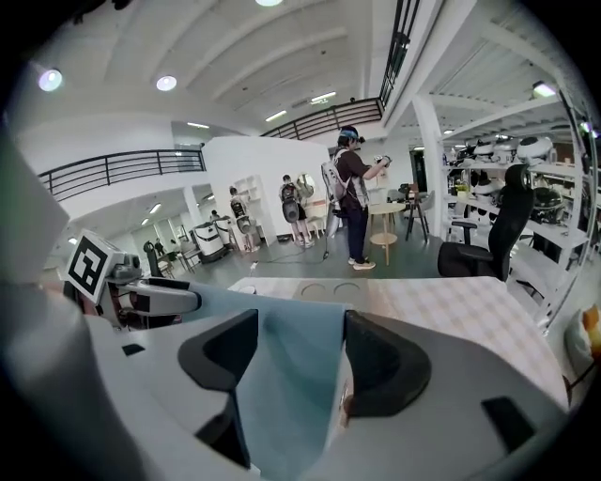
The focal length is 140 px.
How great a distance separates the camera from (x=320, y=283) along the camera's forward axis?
478 mm

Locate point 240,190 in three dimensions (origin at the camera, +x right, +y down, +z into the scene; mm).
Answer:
(-1685, -1429, 3627)

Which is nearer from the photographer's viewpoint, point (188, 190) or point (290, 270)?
point (290, 270)

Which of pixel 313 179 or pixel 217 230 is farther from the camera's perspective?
pixel 217 230

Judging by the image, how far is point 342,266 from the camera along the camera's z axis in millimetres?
1973

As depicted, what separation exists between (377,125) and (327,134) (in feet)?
5.134

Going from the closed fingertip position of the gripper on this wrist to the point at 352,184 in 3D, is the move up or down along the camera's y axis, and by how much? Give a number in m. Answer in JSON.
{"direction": "up", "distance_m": 0.654}

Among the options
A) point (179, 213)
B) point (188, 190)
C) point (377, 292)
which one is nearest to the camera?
point (377, 292)

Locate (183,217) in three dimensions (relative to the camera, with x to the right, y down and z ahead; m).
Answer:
(-7.402, -1.534, 7.343)

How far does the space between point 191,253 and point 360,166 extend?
13.257ft

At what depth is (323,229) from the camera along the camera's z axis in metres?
3.523

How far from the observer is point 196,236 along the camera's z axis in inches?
128.36

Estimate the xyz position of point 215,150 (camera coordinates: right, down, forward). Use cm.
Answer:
(-267.0, -282.1, 356.1)

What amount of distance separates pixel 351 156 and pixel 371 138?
3.550 metres

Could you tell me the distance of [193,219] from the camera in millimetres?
3688

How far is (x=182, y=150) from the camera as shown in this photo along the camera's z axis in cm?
339.8

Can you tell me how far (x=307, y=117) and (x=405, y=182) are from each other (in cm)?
416.2

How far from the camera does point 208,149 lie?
3617 mm

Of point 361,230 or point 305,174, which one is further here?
point 305,174

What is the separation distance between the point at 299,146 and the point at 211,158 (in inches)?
115.81

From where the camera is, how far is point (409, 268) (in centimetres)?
149.0

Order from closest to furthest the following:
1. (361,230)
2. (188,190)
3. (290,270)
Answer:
(361,230) → (290,270) → (188,190)

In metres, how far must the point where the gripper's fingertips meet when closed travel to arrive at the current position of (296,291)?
0.378

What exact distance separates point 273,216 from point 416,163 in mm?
7402

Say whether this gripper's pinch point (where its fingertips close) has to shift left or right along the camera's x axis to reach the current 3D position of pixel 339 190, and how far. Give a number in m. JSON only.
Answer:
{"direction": "right", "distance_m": 0.403}

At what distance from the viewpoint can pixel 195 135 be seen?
15.389ft

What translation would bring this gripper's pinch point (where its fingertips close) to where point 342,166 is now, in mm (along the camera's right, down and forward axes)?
(422, -827, 1230)
